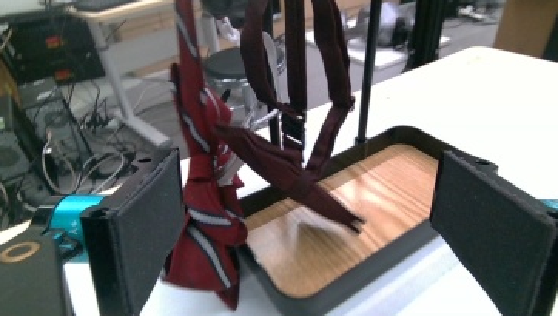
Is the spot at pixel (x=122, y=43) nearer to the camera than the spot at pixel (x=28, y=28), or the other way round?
spot at pixel (x=122, y=43)

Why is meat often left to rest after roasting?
Resting helps the meat hold on to its juices when it is cut.

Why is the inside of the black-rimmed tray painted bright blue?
The inside of the tray isn't blue; it is a light brown wood colour.

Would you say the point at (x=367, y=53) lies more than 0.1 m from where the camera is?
Yes

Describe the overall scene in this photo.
Two dark gripper pads frame a white table where a striped tie and some dark red straps hang near a tray. Behind them is a cluttered room with a stool, a desk and loose cables on the floor.

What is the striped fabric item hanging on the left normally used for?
Wearing around the neck

